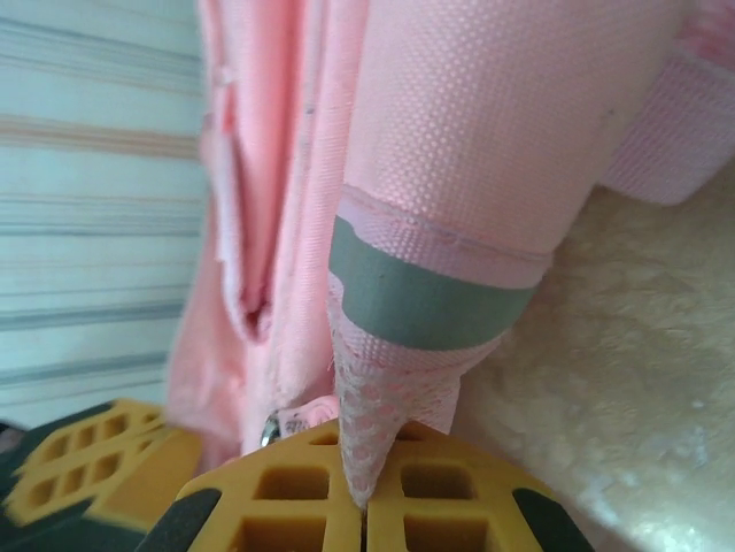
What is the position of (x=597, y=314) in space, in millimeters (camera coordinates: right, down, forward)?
(76, 13, 148)

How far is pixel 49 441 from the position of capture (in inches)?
7.45

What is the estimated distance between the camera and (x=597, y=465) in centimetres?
15.1

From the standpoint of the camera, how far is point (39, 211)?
532 mm

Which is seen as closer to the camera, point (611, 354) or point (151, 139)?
point (611, 354)

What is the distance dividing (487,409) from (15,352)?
583mm

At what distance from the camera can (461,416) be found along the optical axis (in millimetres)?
207

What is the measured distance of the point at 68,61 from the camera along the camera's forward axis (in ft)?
1.723

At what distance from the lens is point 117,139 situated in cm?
56.5

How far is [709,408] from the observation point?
12.2 cm

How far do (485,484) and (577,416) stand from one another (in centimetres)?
10.9

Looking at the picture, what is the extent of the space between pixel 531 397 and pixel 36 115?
61.4 centimetres

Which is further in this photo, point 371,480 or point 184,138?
point 184,138

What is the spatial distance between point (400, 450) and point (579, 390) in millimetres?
105

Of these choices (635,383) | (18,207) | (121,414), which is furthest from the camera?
(18,207)

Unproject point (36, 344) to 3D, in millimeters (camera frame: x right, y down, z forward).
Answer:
(-407, 84, 541)

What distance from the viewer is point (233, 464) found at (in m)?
0.071

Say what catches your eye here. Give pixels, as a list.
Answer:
- grey band (425, 299)
